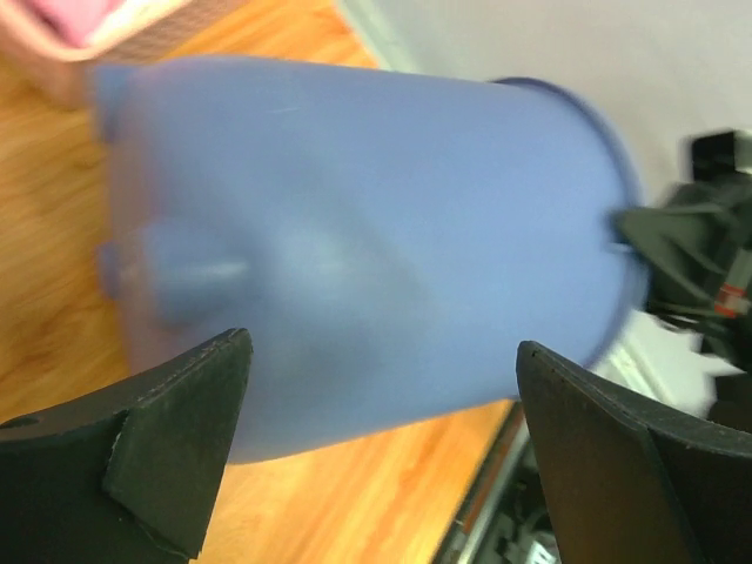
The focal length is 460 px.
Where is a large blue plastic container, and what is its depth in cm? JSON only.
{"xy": [395, 226], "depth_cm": 18.7}
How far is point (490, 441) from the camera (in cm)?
50.1
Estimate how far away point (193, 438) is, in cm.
10.6
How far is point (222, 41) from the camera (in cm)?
38.9
